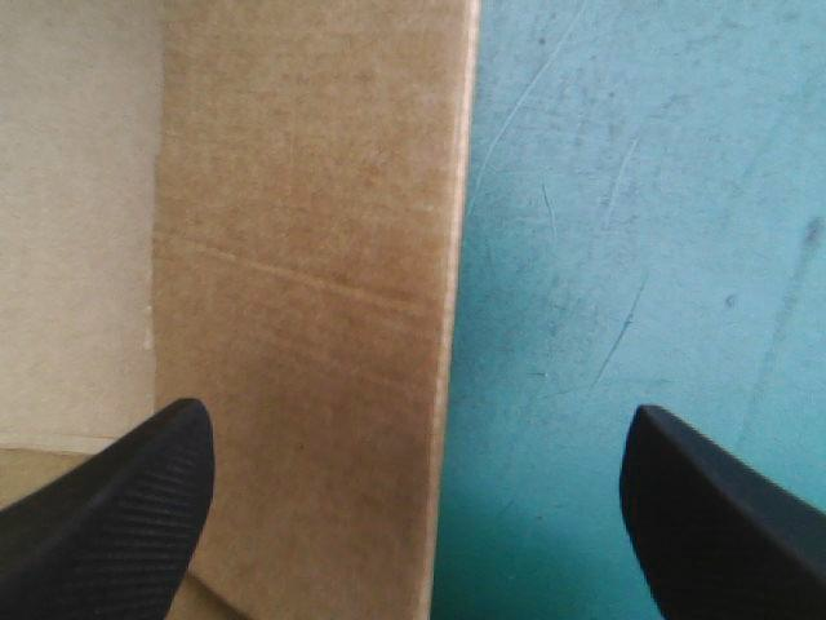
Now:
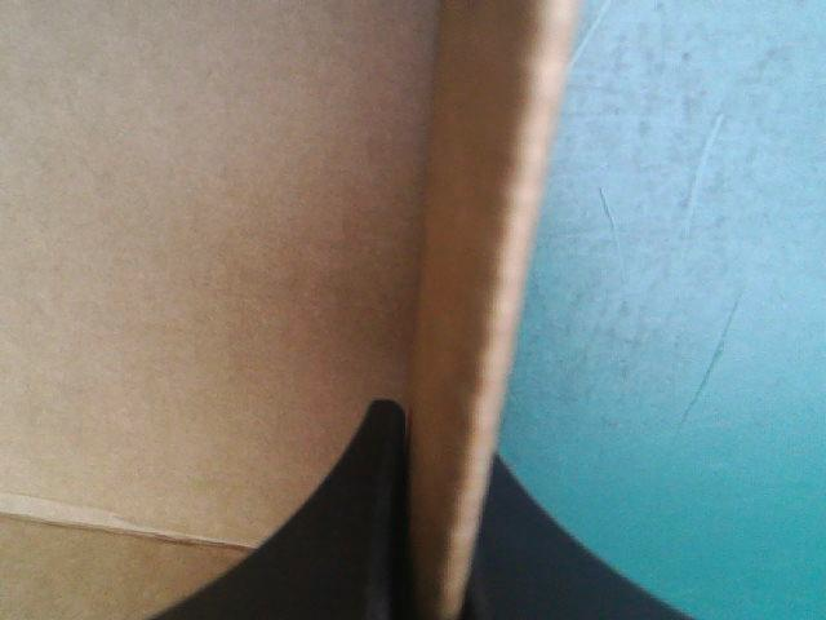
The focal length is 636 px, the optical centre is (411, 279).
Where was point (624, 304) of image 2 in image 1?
[556, 277]
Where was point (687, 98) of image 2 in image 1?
[611, 124]
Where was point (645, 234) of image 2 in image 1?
[576, 223]
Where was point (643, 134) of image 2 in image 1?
[577, 148]
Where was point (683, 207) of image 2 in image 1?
[605, 205]
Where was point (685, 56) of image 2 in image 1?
[611, 94]
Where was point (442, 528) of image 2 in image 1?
on the gripper
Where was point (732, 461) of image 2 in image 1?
hidden
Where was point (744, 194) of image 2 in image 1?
[651, 200]
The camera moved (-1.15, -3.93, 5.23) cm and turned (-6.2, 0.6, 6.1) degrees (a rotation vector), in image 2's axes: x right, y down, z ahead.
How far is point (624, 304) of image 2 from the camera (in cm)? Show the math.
Match in image 1: (556, 277)
Lens distortion: small
With the camera's turn undone = (556, 277) rotated by (6.2, -0.6, -6.1) degrees = (545, 193)
Parallax in y = 193 − 304 = -111 px
Pixels from centre = 193 − 279 = -86 px
Depth = (focal length × move down − pixels from centre × move ahead) / parallax = (636 × (-3.93) − (-86) × 5.23) / (-111) = (-2499.48 − (-449.78)) / (-111) = -2049.7 / (-111) = 18.5 cm
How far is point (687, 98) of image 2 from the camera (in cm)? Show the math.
Match in image 1: (611, 124)
Lens distortion: small
With the camera's turn undone = (611, 124) rotated by (6.2, -0.6, -6.1) degrees = (589, 29)
Parallax in x = 589 − 687 = -98 px
Pixels from centre = 589 − 411 = 178 px
Depth = (focal length × move right − pixels from centre × move ahead) / parallax = (636 × (-1.15) − 178 × 5.23) / (-98) = (-731.4 − 930.94) / (-98) = -1662.34 / (-98) = 17.0 cm
